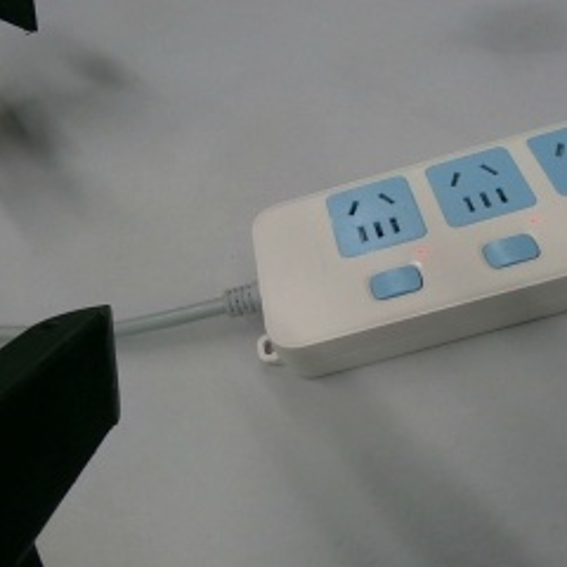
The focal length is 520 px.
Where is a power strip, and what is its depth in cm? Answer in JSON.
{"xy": [565, 218], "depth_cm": 18.4}
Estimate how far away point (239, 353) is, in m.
0.219
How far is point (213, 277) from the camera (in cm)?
24.5
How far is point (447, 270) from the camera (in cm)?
18.4
